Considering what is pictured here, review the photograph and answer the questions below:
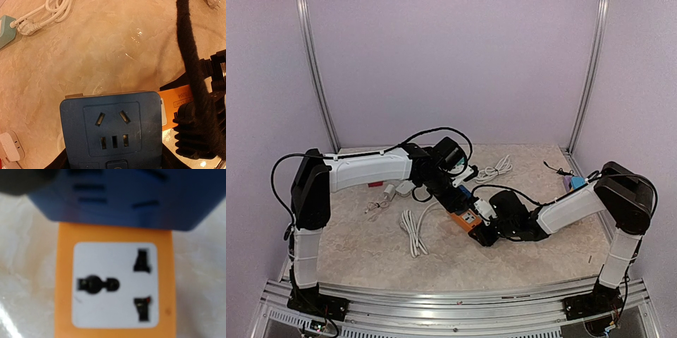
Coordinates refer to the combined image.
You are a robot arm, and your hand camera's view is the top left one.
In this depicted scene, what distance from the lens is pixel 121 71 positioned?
0.608 ft

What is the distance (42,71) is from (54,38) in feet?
0.201

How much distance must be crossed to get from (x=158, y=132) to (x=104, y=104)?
0.118 ft

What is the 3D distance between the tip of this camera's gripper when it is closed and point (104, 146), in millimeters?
37

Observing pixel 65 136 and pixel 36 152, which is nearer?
pixel 65 136

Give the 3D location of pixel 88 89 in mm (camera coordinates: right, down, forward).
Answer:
(-37, 7, 187)

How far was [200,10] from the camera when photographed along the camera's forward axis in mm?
184

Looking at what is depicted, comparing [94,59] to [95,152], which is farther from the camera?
[94,59]

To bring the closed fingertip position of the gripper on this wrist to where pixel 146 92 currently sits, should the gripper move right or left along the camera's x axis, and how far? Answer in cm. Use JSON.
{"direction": "right", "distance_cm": 1.7}

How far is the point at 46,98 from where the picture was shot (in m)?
0.190

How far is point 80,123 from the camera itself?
2.42 inches

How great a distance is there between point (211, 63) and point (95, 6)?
0.207 m

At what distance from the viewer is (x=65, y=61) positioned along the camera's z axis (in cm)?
19.1

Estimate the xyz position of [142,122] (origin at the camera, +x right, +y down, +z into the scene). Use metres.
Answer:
(0.016, 0.021, 0.066)

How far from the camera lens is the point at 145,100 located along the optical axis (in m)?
0.067

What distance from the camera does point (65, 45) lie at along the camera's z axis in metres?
0.192

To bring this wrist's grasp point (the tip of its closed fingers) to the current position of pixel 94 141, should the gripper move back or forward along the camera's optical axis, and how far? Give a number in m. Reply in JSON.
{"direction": "back", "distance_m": 0.033}

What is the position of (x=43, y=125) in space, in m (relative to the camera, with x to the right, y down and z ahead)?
(-0.124, 0.071, 0.188)

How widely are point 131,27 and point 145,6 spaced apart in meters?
0.054

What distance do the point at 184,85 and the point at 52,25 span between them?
0.783ft

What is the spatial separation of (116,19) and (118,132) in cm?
18.5

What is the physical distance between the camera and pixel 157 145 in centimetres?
6.6

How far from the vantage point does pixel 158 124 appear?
0.221 ft

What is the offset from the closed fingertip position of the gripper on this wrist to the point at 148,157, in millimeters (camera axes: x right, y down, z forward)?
(20, -7, -30)

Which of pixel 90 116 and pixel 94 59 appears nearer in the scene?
pixel 90 116
